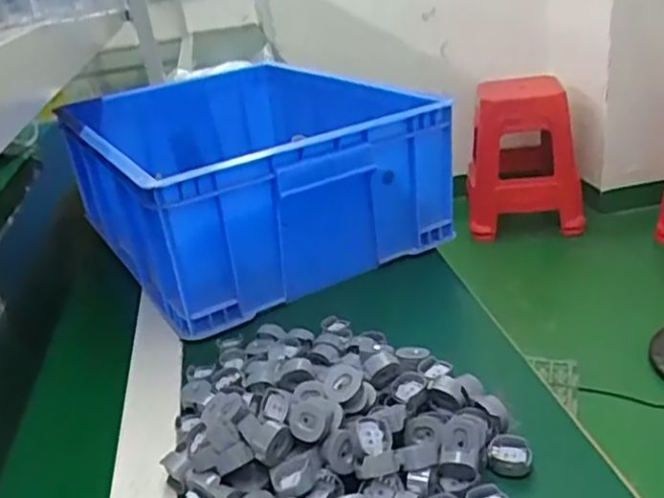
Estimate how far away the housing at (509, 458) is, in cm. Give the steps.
Edge pixels: (486, 455), (532, 455)
True size ≈ 3.2 cm
Size in the image = 532 - 486 = 46 px
Focal length ≈ 670 px
Distance = focal length · true size / size in the image = 670 · 3.2 / 46 = 46.6 cm
